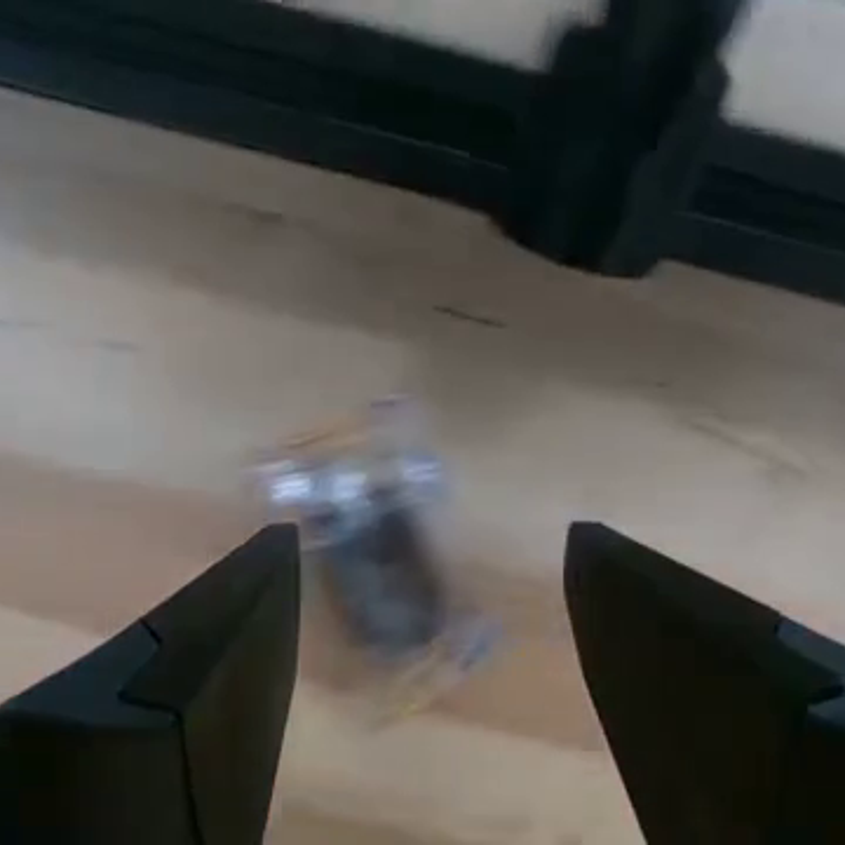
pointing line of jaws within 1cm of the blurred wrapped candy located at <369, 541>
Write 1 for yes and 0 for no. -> 0
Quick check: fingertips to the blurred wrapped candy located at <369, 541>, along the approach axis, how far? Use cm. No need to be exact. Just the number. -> 4
